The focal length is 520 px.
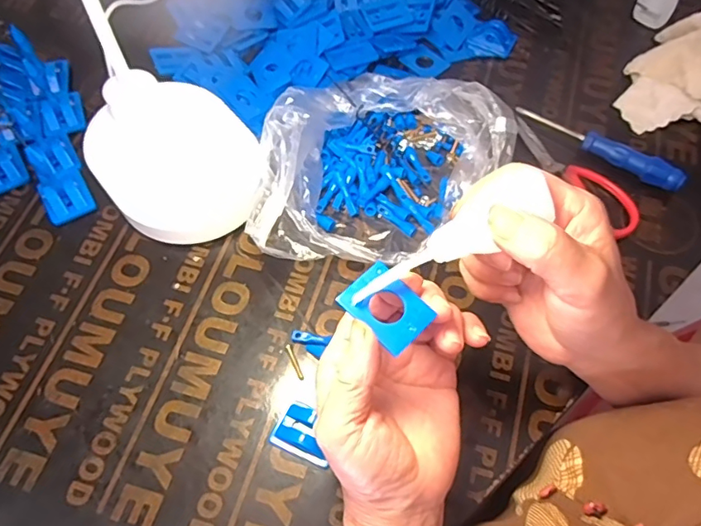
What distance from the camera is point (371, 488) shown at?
25.1cm

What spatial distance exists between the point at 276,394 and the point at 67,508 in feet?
0.476

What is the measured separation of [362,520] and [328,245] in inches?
7.39

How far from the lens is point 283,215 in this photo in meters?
0.372

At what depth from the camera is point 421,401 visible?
0.289 metres

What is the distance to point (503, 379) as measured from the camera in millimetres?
365

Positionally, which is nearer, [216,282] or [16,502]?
[16,502]

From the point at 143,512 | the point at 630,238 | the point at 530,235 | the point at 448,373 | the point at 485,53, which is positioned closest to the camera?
the point at 530,235

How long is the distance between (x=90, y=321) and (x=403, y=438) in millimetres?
257

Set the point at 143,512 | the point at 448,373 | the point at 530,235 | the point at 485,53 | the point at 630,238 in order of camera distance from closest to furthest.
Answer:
the point at 530,235
the point at 448,373
the point at 143,512
the point at 630,238
the point at 485,53

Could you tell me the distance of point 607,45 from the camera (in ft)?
1.736

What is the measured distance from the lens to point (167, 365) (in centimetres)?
37.5

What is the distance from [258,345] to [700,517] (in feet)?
0.921

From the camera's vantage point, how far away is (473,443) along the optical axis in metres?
0.343

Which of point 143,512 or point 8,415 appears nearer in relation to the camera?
point 143,512

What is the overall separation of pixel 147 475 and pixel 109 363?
87 mm

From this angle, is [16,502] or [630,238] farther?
[630,238]

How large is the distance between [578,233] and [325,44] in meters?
0.335

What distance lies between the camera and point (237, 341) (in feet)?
1.255

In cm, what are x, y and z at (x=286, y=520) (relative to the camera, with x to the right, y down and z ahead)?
(-4.0, 16.4, 32.2)

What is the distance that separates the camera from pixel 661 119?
47.2 centimetres

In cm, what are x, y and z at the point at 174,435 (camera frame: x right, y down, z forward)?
(-11.8, 11.7, 35.0)

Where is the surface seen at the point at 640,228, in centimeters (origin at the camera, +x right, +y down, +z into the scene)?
(23.9, -2.7, 42.0)
